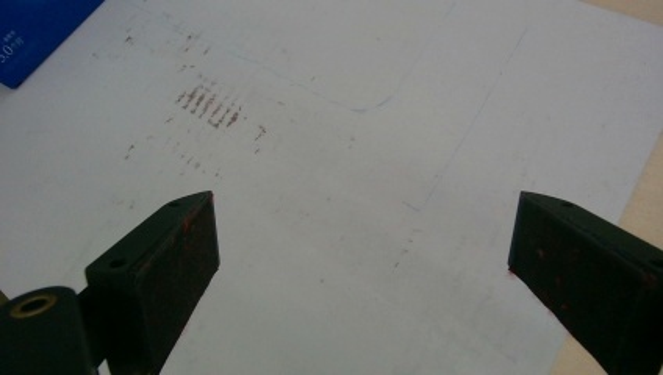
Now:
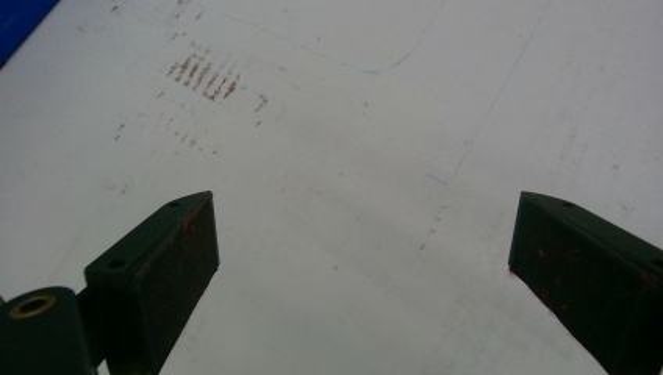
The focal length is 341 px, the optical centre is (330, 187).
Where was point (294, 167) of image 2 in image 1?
[288, 191]
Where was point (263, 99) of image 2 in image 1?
[262, 129]
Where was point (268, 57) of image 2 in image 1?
[267, 91]
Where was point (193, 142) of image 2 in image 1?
[197, 165]
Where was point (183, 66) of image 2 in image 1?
[191, 95]
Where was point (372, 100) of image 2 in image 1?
[358, 135]
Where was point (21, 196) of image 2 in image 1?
[32, 207]
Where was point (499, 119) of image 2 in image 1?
[465, 157]
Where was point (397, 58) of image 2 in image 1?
[381, 100]
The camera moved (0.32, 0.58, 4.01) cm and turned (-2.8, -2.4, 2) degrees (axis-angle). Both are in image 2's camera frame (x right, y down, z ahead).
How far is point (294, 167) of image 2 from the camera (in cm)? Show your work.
Match in image 1: (288, 191)
Lens distortion: small
Corrected for the turn = (288, 191) rotated by (2.8, 2.4, -2) degrees = (302, 176)
Disparity in y = 176 - 167 = 9 px, too small to triangulate
Depth ≈ 28.1 cm
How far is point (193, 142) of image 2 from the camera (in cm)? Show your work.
Match in image 1: (197, 165)
Lens distortion: small
Corrected for the turn = (197, 165) rotated by (2.8, 2.4, -2) degrees = (212, 153)
Disparity in x = 212 - 193 = 19 px
Pixels from centre = 212 - 330 = -118 px
Depth = (focal length × move right - pixels from centre × move ahead) / disparity = (341 × 0.32 - (-118) × 4.01) / 19 = (109.12 - (-473.18)) / 19 = 582.3 / 19 = 30.6 cm
